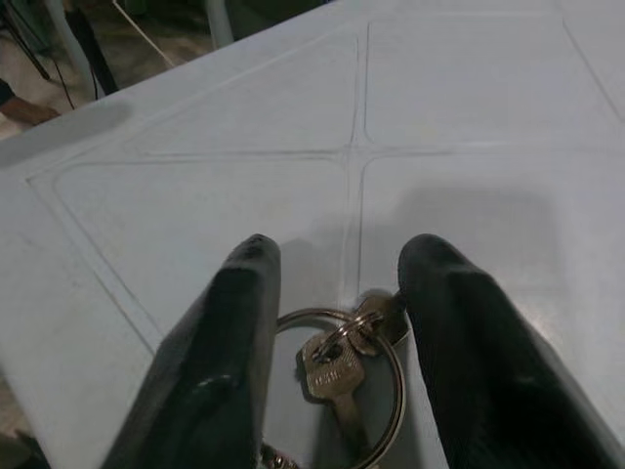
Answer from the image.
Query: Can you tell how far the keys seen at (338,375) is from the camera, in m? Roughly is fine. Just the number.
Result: 0.10
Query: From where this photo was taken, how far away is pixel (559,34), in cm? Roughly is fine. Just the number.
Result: 21
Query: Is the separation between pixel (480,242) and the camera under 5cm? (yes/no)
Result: no
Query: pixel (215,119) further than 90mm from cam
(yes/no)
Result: yes
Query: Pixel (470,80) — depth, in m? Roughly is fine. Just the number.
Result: 0.18
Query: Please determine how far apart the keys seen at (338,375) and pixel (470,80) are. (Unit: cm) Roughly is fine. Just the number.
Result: 15
